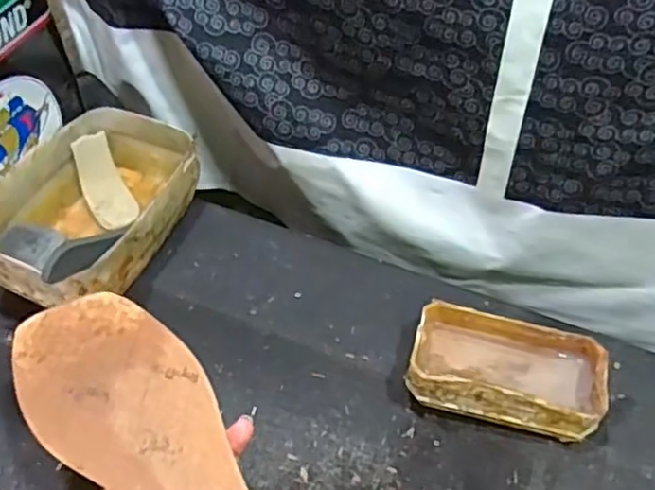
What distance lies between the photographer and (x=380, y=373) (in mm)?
496

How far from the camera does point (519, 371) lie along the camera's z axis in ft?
1.585

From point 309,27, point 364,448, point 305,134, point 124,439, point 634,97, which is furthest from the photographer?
point 305,134

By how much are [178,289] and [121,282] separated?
53 millimetres

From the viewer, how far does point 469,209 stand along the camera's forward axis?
708 millimetres

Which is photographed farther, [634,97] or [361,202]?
[361,202]

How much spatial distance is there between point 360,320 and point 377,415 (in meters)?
0.073

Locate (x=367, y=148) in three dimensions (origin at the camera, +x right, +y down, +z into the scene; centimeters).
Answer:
(4.2, -10.3, 70.8)

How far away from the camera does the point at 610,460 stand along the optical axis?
0.453 m

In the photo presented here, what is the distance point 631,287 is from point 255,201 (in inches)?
19.34

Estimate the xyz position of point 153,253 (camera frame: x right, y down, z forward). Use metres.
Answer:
(-0.143, 0.007, 0.546)

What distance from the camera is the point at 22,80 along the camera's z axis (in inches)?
20.24

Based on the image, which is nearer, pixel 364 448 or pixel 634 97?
pixel 364 448

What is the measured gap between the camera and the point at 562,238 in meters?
0.688

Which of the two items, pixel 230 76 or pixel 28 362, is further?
pixel 230 76

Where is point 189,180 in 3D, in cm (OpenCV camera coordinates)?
(-11.6, -5.4, 55.7)

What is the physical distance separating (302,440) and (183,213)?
218mm

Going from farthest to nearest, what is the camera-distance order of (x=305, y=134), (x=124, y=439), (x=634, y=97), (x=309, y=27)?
1. (x=305, y=134)
2. (x=309, y=27)
3. (x=634, y=97)
4. (x=124, y=439)

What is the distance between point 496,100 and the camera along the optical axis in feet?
1.975

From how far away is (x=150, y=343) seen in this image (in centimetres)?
38.1

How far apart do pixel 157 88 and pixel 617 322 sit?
0.599 m

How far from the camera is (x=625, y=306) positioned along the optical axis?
29.50 inches

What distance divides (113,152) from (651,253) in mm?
536
